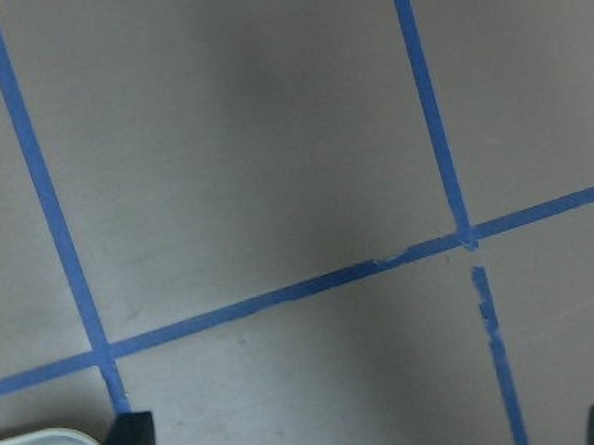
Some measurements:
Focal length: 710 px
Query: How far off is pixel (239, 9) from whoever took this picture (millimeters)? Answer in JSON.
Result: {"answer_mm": 422}
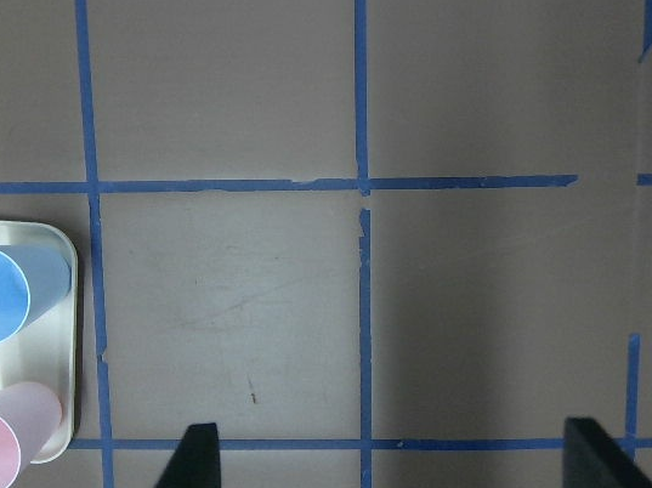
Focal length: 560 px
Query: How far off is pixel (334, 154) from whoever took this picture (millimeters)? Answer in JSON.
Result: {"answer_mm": 492}
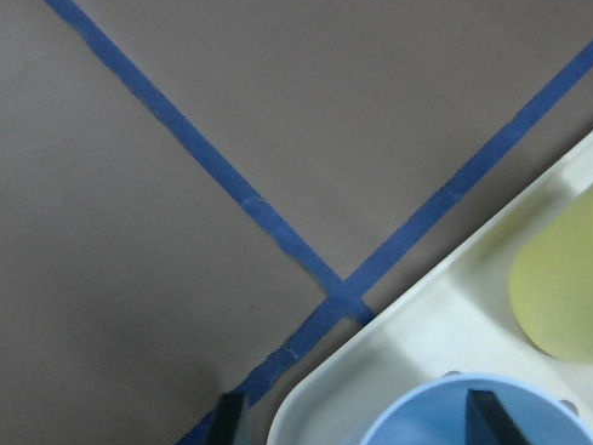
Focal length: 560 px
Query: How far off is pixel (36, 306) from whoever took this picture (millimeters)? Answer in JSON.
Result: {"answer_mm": 224}
